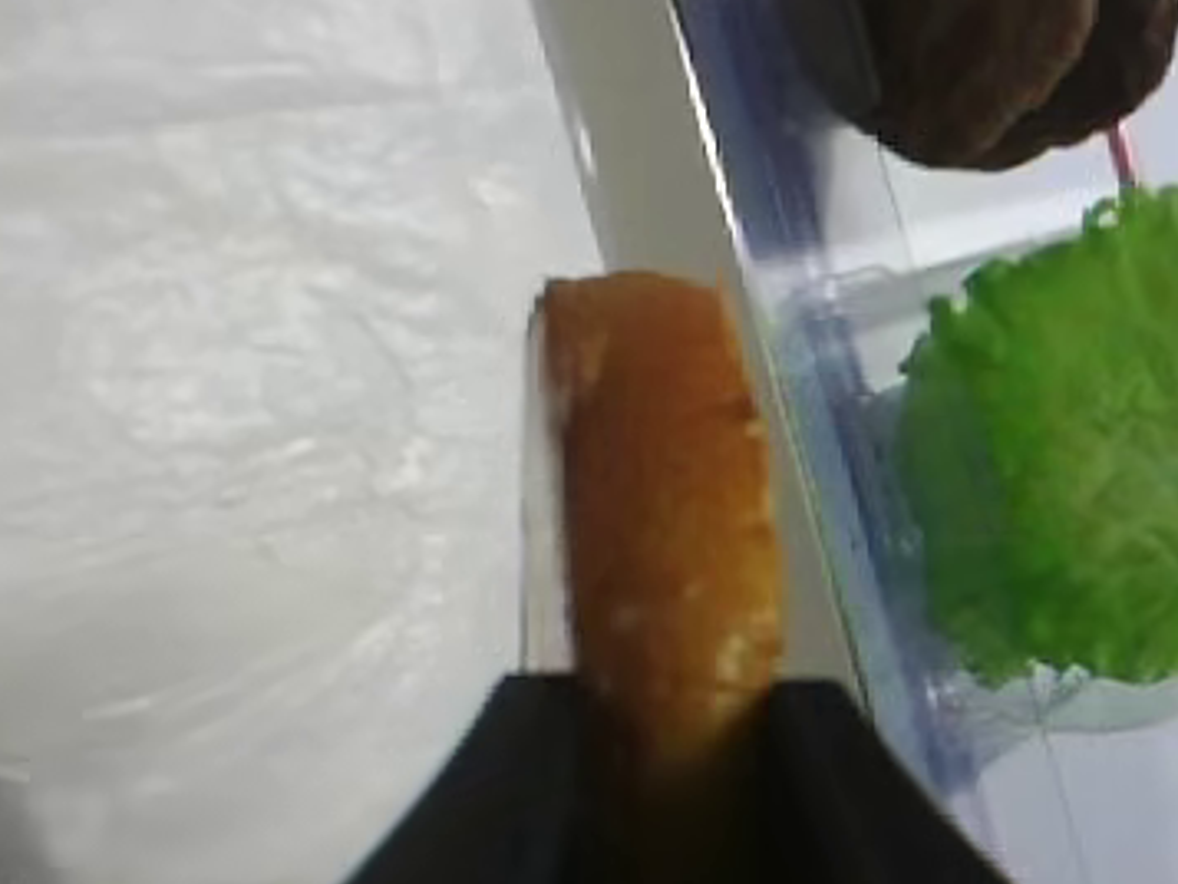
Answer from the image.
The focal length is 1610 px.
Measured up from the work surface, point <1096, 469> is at 51mm.
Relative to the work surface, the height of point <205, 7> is 0mm.
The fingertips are 137mm off the work surface.
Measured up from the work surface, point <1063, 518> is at 41mm.
